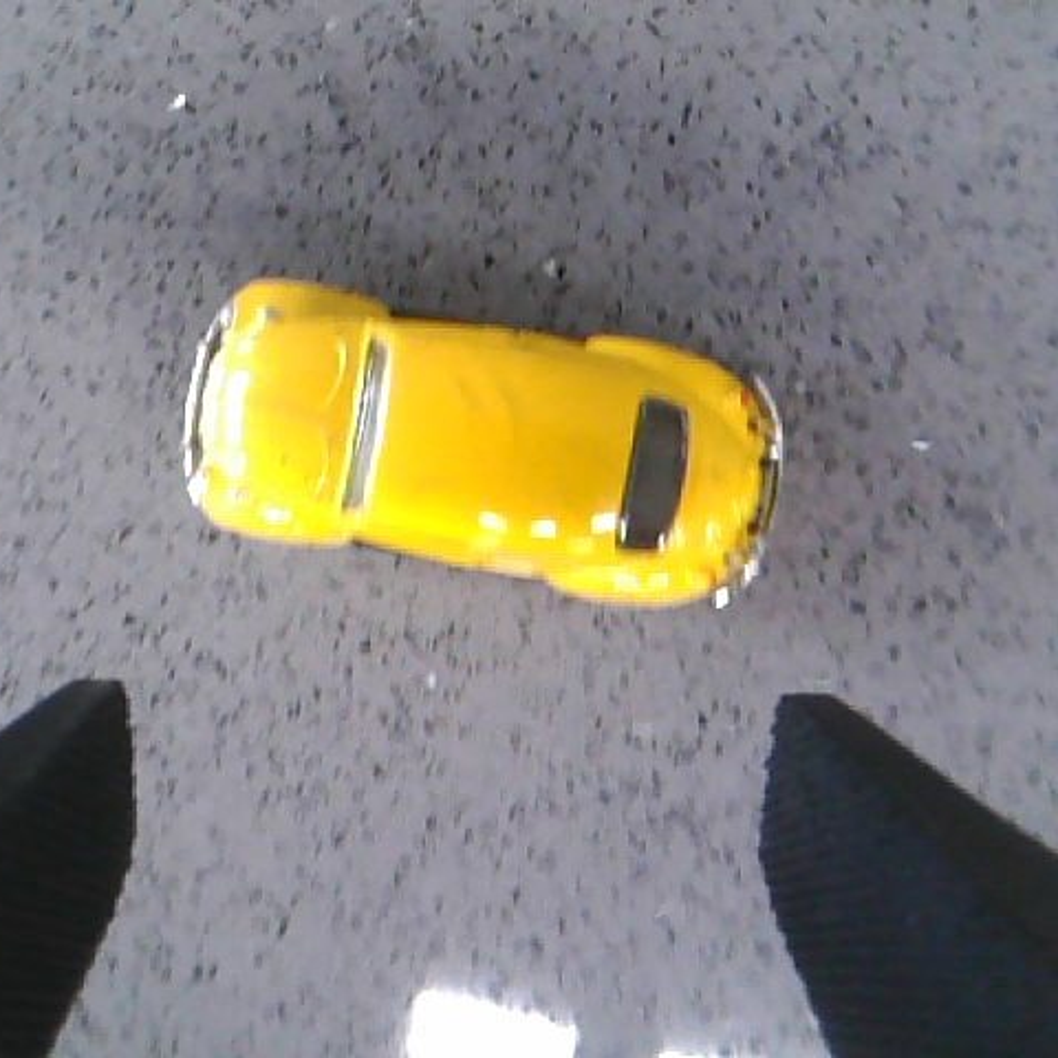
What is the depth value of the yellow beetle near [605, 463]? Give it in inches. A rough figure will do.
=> 7 in
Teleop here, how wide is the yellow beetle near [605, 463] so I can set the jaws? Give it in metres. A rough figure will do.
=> 0.04 m
